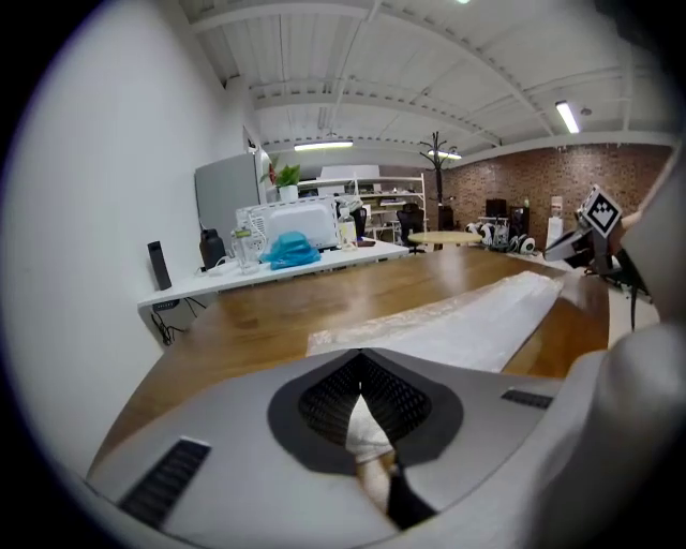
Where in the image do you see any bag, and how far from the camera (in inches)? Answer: (472,323), 8.4 inches
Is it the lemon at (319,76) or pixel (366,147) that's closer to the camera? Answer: no lemon in view
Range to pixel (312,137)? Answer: 111.1 inches
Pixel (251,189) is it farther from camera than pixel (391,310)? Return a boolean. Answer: true
